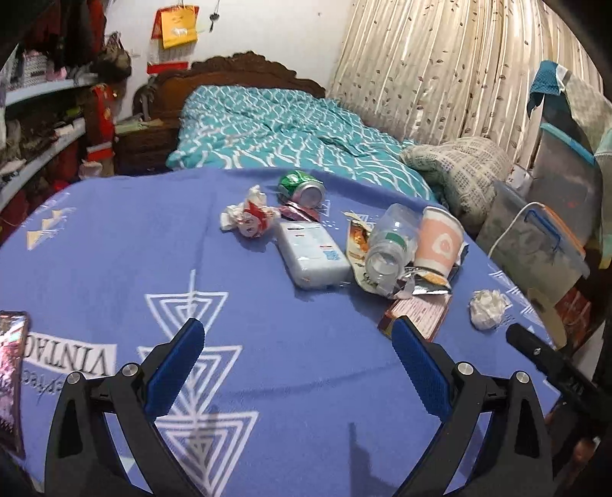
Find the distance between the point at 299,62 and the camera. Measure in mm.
around 1717 mm
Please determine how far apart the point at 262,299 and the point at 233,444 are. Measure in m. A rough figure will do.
around 0.15 m
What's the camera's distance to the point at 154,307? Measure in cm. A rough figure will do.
around 20 cm
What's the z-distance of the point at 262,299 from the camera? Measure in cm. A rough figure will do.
around 24 cm
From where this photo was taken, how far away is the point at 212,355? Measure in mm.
around 178 mm
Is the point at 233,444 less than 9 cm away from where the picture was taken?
no
